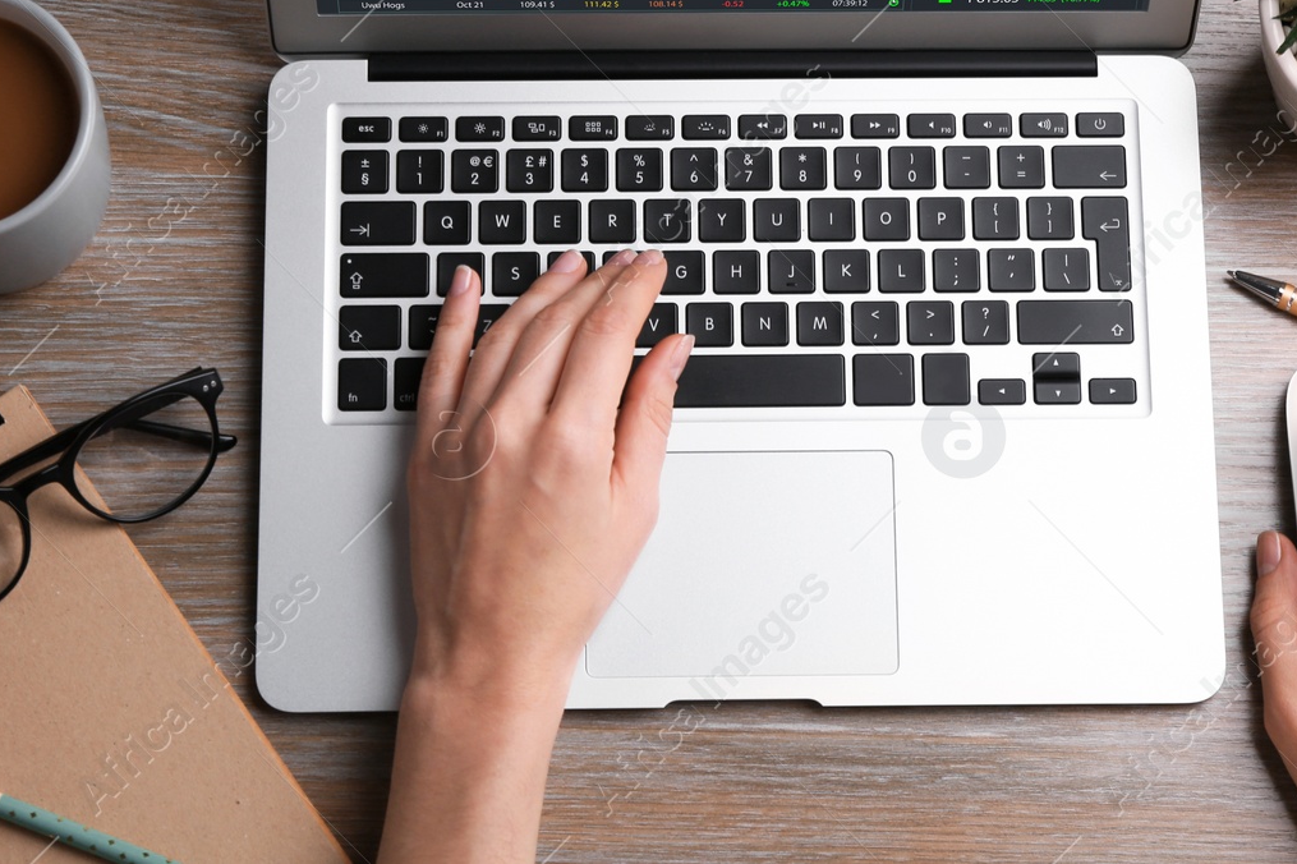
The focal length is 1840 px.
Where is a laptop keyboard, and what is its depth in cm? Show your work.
Pixel: (766, 251)
Opposite edges: (336, 226), (1134, 270)
Size in pixels = √((1134 − 336)² + (270 − 226)²) = 799 px
True size ≈ 27.1 cm
Depth = focal length × true size / size in pixels = 1840 × 27.1 / 799 = 62.4 cm
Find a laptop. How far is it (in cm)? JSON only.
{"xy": [755, 104], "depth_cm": 63.7}
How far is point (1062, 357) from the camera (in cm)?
61.4
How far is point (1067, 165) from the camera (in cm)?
63.2
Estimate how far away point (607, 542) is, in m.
0.59
